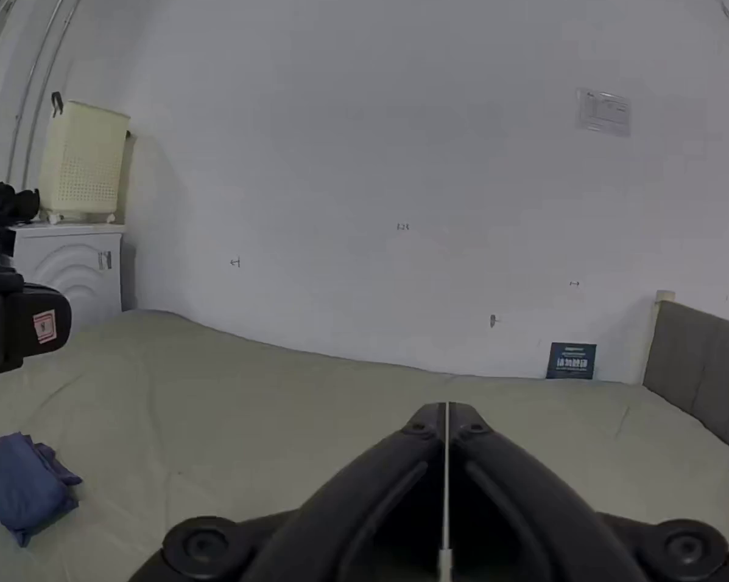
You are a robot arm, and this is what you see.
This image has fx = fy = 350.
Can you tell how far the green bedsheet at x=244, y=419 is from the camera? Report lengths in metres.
Roughly 0.739 metres.

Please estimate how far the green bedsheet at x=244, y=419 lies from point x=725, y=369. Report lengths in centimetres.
They're about 114.7 centimetres apart.

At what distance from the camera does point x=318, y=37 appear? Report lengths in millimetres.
Somewhere near 1095 millimetres.

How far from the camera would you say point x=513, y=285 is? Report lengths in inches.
Point x=513, y=285 sits about 42.3 inches away.

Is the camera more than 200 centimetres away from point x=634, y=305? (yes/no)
No

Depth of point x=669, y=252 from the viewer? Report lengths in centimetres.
It's roughly 90.6 centimetres from the lens.

